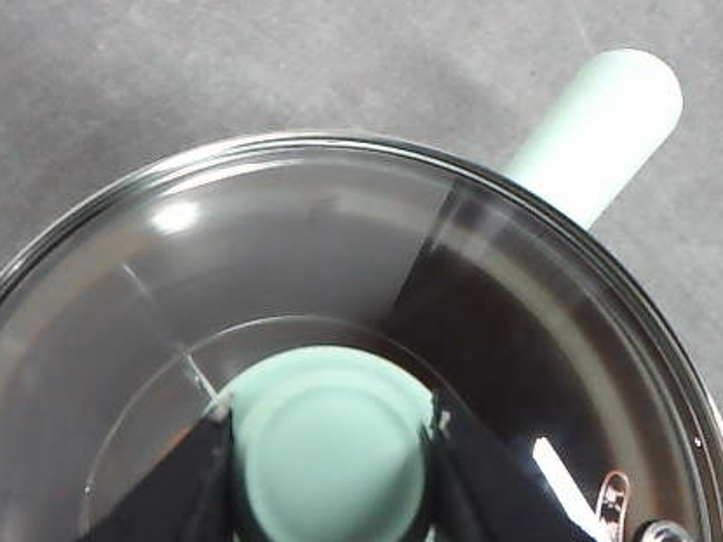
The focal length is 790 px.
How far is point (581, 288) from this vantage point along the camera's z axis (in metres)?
0.171

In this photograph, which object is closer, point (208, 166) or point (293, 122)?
point (208, 166)

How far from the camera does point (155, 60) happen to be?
35.7 centimetres

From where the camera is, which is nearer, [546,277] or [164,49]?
[546,277]

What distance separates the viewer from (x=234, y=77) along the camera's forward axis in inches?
14.06

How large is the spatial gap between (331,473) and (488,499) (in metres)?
0.025

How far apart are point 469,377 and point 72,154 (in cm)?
22.7

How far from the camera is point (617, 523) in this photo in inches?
6.29

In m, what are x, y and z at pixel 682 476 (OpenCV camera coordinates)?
(0.062, 0.040, 0.158)

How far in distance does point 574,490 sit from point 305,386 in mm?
78

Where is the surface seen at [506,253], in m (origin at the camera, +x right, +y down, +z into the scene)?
(0.032, -0.004, 0.177)

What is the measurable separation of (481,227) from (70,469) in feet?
0.347

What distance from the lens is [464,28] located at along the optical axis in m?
0.377

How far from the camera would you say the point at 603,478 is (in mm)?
163

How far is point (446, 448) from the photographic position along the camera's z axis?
0.105 meters

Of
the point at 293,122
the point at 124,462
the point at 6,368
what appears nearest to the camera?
the point at 6,368

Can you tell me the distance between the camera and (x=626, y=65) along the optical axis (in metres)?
0.230

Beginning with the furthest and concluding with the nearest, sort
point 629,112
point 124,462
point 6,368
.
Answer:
point 629,112
point 124,462
point 6,368

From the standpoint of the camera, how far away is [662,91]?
231 mm

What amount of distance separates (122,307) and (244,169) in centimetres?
4.1

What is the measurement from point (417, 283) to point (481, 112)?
0.635 feet

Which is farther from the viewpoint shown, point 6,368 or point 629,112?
point 629,112

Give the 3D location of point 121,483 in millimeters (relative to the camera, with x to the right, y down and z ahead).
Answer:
(-56, 49, 185)
